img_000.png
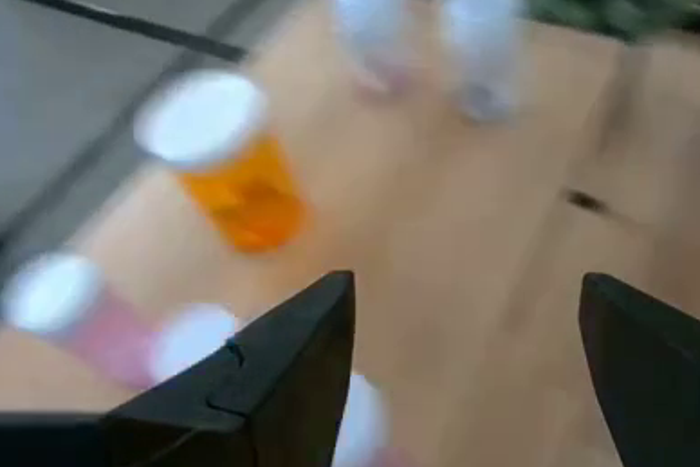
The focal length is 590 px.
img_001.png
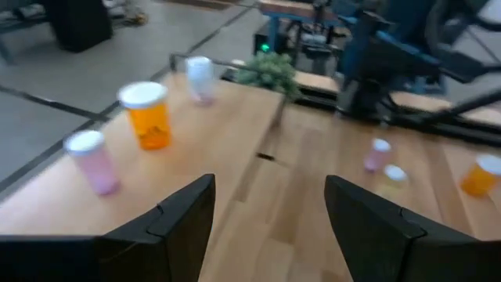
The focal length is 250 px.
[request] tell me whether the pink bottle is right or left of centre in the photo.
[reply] Left
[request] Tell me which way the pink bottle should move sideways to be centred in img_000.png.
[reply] Right
